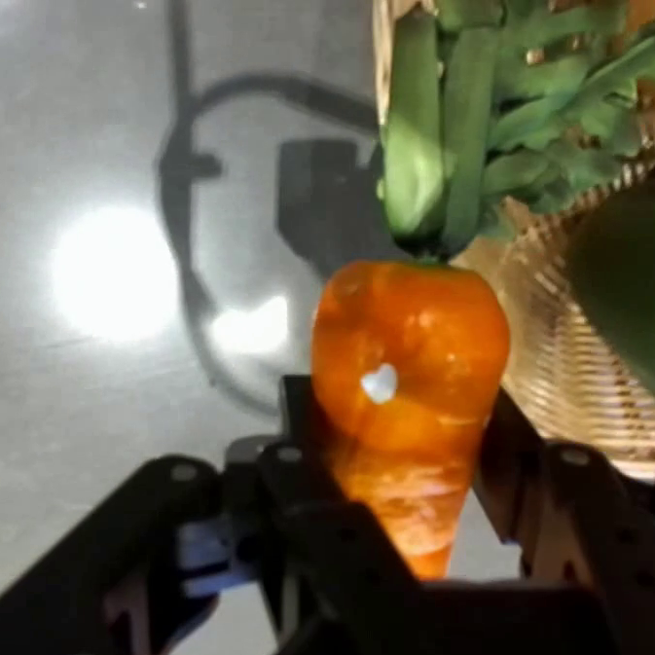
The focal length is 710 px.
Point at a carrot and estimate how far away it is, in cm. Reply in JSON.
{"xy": [409, 376], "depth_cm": 13.3}
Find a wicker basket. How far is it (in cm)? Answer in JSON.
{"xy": [590, 389], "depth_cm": 23.9}
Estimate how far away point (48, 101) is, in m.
0.245
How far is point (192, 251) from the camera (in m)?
0.261
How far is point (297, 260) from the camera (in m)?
0.262
